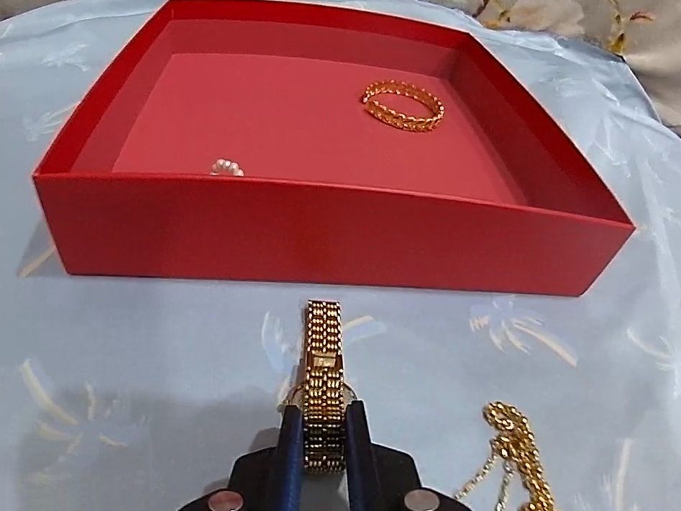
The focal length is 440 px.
Q: Width across the gold watch at pixel 324,339, please. (in millimeters) Reply in plain English.
A: Width-wise, the gold watch at pixel 324,339 comes in at 15 mm.
Q: At what distance from the camera does the gold watch at pixel 324,339 appear in millimeters? Reply in plain English.
A: Measured from the camera, the gold watch at pixel 324,339 is 151 mm away.
Q: Give an estimate of the distance between the red box at pixel 323,238 and the gold watch at pixel 324,339. (in millimeters) Reply in plain English.
A: The red box at pixel 323,238 and the gold watch at pixel 324,339 are 35 mm apart.
Q: Where along the depth axis is the red box at pixel 323,238, counting from the camera in millimeters? Reply in plain English.
A: The red box at pixel 323,238 is at a depth of 154 mm.
